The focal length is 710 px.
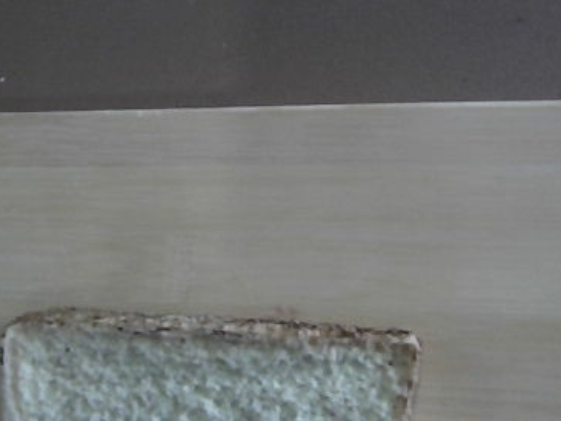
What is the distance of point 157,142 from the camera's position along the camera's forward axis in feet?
0.648

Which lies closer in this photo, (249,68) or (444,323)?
(444,323)

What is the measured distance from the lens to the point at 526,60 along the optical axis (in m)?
0.190

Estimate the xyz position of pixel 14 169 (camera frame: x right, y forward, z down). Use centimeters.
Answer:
(-7.6, 20.6, -1.2)

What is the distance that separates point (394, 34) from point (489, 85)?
3.0cm

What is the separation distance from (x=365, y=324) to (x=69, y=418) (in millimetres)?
81

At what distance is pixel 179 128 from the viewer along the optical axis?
0.644 ft

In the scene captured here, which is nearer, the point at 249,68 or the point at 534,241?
the point at 534,241

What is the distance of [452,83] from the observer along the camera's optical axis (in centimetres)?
19.5

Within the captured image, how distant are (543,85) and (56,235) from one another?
14.1cm

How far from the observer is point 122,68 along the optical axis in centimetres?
21.6

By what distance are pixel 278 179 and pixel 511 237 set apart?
0.062 meters

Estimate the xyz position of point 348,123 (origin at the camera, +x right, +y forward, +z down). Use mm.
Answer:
(18, 187, -23)

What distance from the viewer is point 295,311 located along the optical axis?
19.0 cm

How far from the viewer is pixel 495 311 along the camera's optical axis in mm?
180

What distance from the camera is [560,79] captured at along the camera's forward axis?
18.9cm

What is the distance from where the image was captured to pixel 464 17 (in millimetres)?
194

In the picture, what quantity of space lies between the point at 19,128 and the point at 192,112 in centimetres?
5.1

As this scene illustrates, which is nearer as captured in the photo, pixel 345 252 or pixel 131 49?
pixel 345 252

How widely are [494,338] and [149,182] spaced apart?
0.332ft

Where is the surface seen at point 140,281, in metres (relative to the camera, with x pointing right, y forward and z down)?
(-0.039, 0.199, 0.020)
